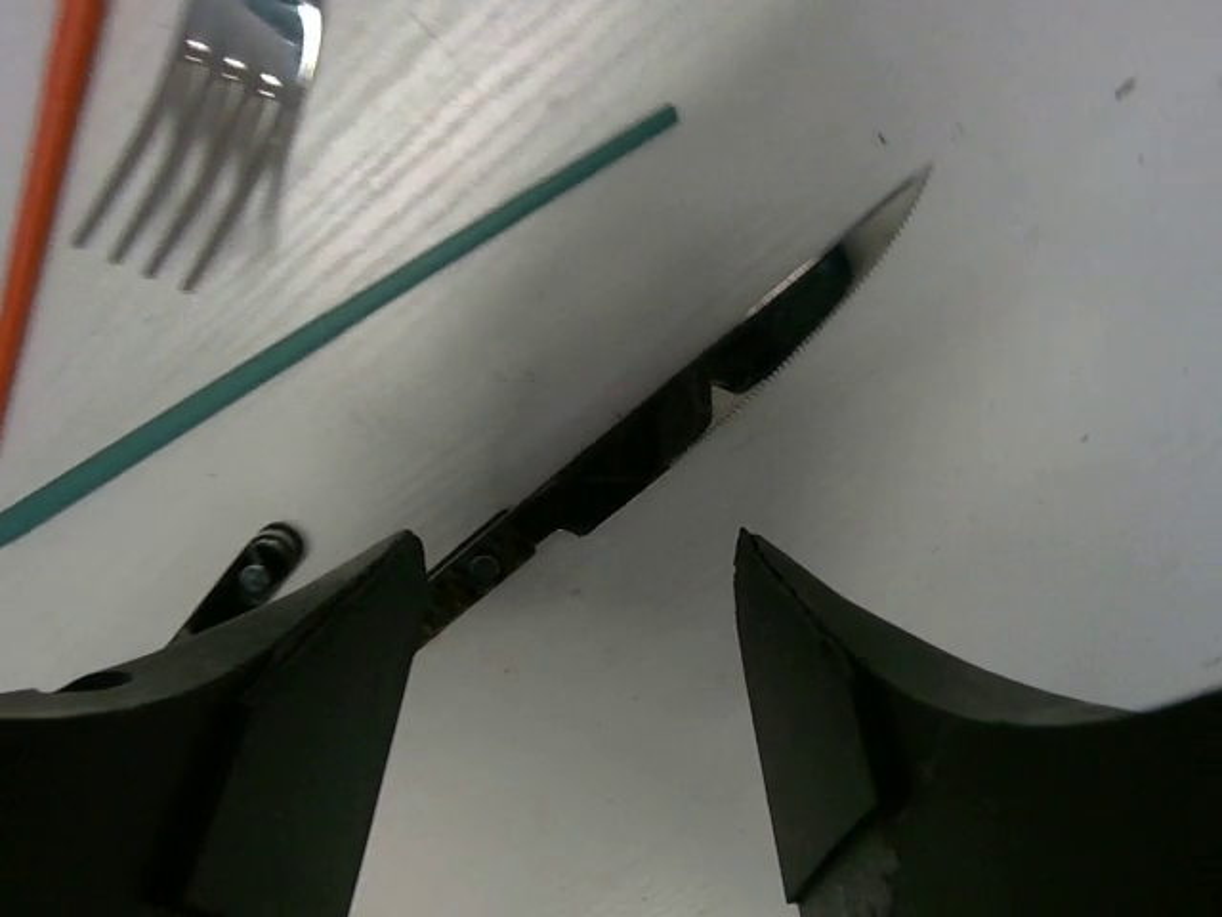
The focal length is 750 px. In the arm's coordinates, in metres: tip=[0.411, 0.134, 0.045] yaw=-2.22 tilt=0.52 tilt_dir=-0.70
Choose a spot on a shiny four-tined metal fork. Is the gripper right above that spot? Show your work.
Shiny four-tined metal fork: at (243, 58)
Going straight down, the gripper lands at: (581, 488)
Gap right in the image ≈ -0.066 m
Gap up in the image ≈ 0.092 m
Image right, in the arm's axes = (cos(yaw), sin(yaw)) = (cos(-2.22), sin(-2.22)) = (-0.605, -0.797)
Image up, in the arm's axes = (-sin(yaw), cos(yaw)) = (0.797, -0.605)
Move = gap right × image right + gap up × image up = -0.066 × (-0.605, -0.797) + 0.092 × (0.797, -0.605) = (0.113, -0.003) m
Goal = tip + move = (0.411, 0.134) + (0.113, -0.003) = (0.524, 0.131) m
Distance to move = √(0.113² + (-0.003)²) = 0.113 m
Lined up (within 0.02 m)? 0.113 ≥ 0.02, so no
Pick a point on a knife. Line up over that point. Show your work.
Knife: at (715, 386)
Going straight down, the gripper lands at: (581, 488)
Gap right in the image ≈ 0.031 m
Gap up in the image ≈ 0.025 m
Image right, in the arm's axes = (cos(yaw), sin(yaw)) = (cos(-2.22), sin(-2.22)) = (-0.605, -0.797)
Image up, in the arm's axes = (-sin(yaw), cos(yaw)) = (0.797, -0.605)
Move = gap right × image right + gap up × image up = 0.031 × (-0.605, -0.797) + 0.025 × (0.797, -0.605) = (0.001, -0.040) m
Goal = tip + move = (0.411, 0.134) + (0.001, -0.040) = (0.412, 0.094) m
Distance to move = √(0.001² + (-0.040)²) = 0.040 m
Lined up before the move (within 0.02 m)? 0.040 ≥ 0.02, so no
